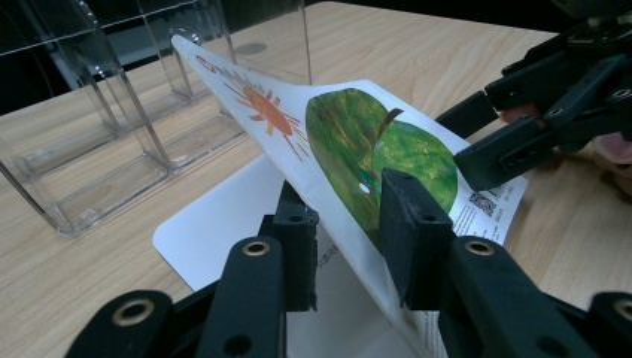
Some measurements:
At what distance from the camera does the surface at 616,288 appear?
Options: 0.085 meters | 0.162 meters | 0.045 meters
Answer: 0.162 meters
I'm trying to figure out if the surface at 207,112 or the surface at 413,297 is closer to the camera. Which?
Options: the surface at 413,297 | the surface at 207,112
Answer: the surface at 413,297
From where this photo was taken, how far away is the surface at 371,36?
Options: 0.113 meters | 0.465 meters | 0.290 meters | 0.181 meters
Answer: 0.465 meters
